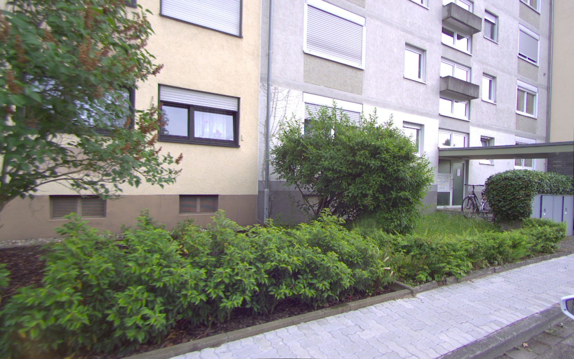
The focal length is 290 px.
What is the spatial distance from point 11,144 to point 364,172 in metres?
4.56

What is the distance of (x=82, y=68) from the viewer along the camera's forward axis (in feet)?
5.92

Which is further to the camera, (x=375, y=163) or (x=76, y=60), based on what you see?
(x=375, y=163)

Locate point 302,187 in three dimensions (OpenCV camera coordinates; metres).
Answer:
(0.37, 0.16, 8.47)

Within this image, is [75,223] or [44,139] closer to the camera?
[44,139]

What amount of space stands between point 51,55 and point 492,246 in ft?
19.6

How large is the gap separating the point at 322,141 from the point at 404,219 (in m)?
2.18

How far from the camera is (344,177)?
5.36 m

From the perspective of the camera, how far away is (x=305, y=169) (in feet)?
19.5

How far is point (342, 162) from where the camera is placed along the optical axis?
213 inches

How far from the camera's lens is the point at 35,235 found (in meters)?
5.62

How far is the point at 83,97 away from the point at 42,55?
0.31m

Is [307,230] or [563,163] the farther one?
[563,163]

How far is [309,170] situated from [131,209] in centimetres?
397

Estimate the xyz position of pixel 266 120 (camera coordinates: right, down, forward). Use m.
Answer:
(-0.62, -1.59, 7.90)

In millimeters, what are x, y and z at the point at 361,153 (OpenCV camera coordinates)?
(1285, -480, 5249)

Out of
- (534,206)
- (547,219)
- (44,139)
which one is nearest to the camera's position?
(44,139)

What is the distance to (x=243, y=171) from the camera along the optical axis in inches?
306

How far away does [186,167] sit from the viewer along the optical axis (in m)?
6.96

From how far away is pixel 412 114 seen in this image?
11.1 m

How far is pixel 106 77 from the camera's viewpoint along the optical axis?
2053 mm

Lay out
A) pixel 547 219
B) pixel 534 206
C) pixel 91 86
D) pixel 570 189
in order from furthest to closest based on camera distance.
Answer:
pixel 570 189 > pixel 534 206 > pixel 547 219 > pixel 91 86

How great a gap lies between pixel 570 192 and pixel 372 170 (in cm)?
726
